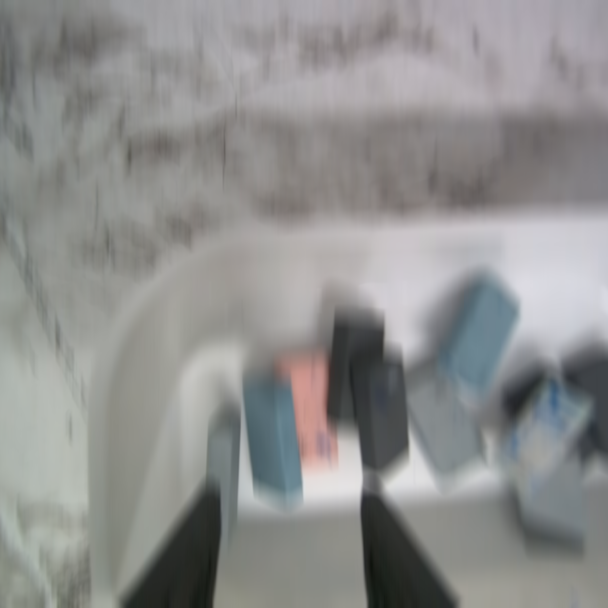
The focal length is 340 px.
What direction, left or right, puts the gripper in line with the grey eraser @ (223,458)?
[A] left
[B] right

[A]

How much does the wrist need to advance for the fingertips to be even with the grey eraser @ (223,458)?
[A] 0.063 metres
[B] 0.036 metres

[B]

